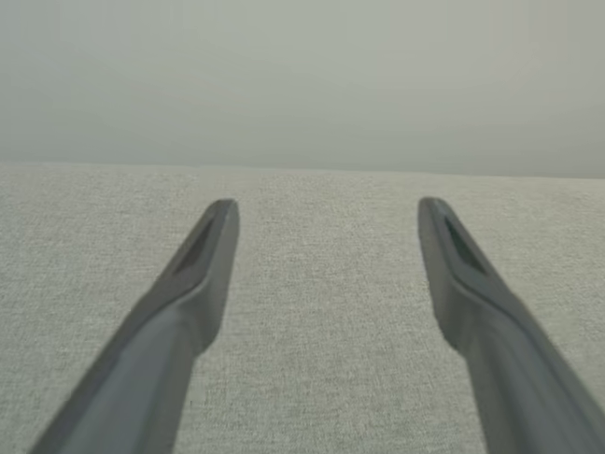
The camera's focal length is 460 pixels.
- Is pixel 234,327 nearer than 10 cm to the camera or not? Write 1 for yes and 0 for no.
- 0
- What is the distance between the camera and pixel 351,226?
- Approx. 34.6 cm.
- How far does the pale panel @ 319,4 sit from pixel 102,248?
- Approx. 40.2 cm.
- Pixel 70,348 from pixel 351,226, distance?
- Approx. 20.0 cm.
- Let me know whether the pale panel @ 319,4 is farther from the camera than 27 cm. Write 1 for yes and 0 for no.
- 1
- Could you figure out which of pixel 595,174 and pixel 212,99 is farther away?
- Pixel 595,174.
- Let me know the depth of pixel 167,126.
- Approx. 61.7 cm.
